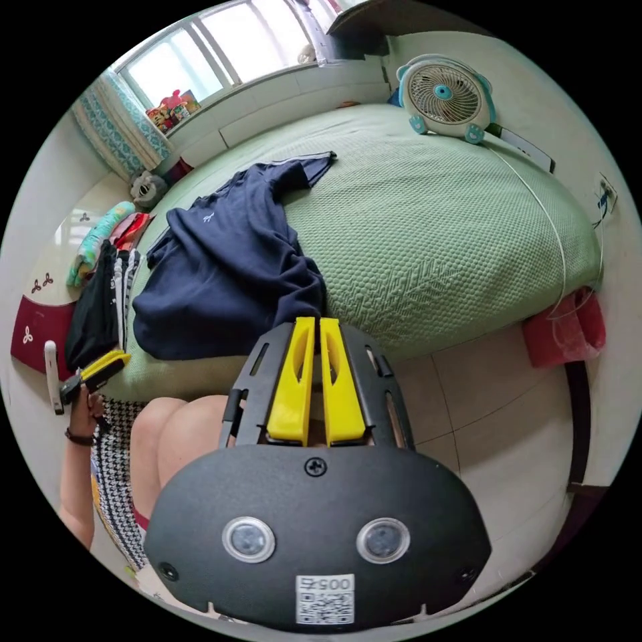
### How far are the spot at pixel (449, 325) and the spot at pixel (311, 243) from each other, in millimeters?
223 mm

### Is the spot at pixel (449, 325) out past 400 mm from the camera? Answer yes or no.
No

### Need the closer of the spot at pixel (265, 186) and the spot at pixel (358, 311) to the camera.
The spot at pixel (358, 311)

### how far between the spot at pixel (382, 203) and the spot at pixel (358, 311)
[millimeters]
193 mm

